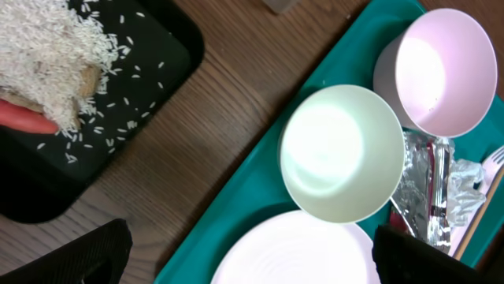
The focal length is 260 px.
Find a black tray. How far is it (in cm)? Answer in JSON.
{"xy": [44, 181], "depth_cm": 20.6}
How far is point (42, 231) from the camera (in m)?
0.21
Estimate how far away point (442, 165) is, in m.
0.22
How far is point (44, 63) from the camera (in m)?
0.19
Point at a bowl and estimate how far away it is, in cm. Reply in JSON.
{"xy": [342, 157], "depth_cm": 25.9}
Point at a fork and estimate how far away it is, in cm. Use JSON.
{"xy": [491, 168], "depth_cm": 31.4}
